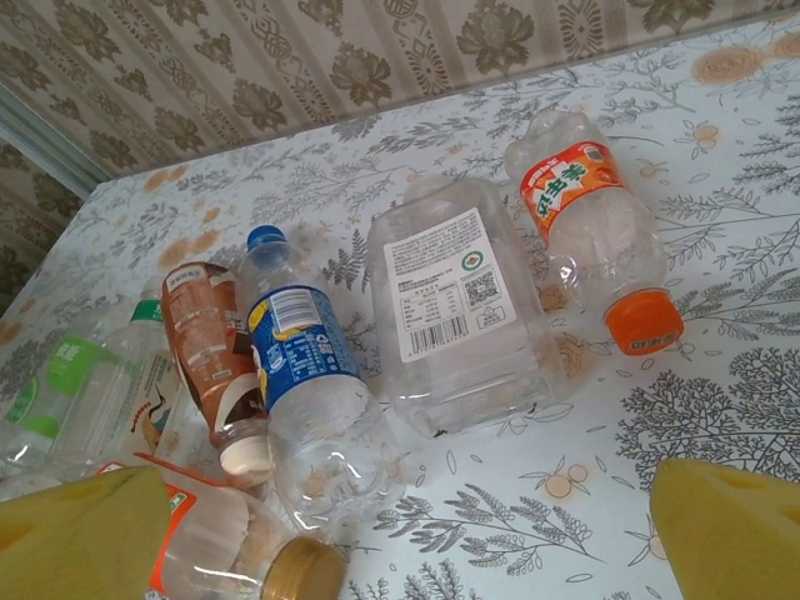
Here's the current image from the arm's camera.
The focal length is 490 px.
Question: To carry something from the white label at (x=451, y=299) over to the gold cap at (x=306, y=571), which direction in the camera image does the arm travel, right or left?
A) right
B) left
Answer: B

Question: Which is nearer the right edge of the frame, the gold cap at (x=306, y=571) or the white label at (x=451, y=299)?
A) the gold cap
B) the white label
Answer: B

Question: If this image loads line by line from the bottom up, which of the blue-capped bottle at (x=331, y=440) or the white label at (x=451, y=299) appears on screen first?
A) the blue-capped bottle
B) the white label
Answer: A

